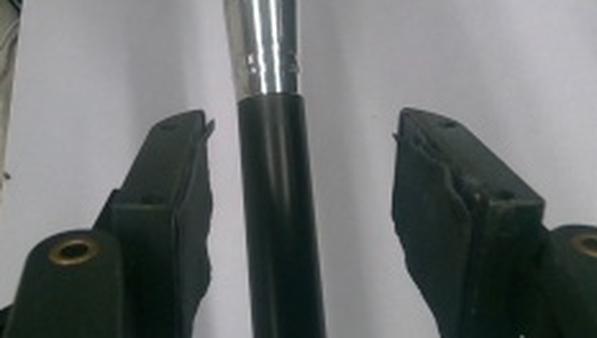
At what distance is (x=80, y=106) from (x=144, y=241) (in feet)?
0.54

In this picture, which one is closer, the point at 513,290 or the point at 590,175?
the point at 513,290

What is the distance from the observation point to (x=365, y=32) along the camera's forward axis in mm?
238

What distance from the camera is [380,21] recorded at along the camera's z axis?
241 millimetres

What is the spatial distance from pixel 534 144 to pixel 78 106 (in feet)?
0.59

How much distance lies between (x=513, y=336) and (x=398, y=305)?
0.12 m

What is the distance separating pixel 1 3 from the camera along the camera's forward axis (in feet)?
1.03

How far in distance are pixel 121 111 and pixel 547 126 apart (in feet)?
0.55

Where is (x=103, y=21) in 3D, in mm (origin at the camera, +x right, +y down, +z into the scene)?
(-85, -64, 234)

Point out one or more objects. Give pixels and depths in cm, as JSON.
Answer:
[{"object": "black handle", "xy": [285, 234], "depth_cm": 12.3}]

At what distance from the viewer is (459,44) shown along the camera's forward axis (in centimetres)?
23.8

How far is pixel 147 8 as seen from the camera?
0.778 feet

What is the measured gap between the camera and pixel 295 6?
13.5 cm

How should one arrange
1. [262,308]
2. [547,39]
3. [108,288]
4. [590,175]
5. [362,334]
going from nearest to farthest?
[108,288]
[262,308]
[362,334]
[590,175]
[547,39]

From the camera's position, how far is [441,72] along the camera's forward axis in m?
0.23

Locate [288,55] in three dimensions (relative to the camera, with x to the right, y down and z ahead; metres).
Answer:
(-0.003, -0.027, 0.131)

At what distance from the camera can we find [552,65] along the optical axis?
0.773 ft

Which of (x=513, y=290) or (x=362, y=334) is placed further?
(x=362, y=334)
